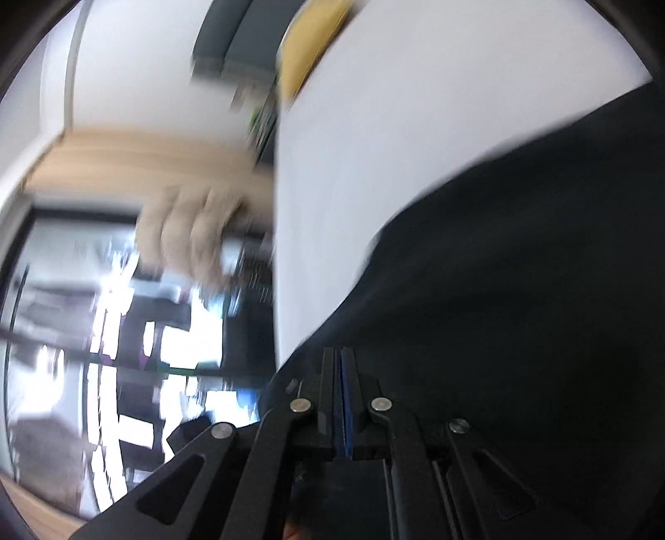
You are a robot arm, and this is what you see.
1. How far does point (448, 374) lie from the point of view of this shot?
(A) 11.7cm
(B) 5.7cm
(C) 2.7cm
A
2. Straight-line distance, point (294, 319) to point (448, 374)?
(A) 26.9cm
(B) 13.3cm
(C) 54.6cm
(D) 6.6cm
A
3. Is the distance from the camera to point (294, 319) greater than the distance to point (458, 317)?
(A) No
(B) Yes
B
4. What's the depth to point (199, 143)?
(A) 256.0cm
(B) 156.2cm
B
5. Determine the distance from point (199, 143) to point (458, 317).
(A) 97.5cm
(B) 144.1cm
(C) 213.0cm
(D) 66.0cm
C
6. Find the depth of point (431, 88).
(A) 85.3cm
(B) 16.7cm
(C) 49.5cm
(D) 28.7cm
B
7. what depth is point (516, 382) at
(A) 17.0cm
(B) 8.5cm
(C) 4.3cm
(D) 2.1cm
B
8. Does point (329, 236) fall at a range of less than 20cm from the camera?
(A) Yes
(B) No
B
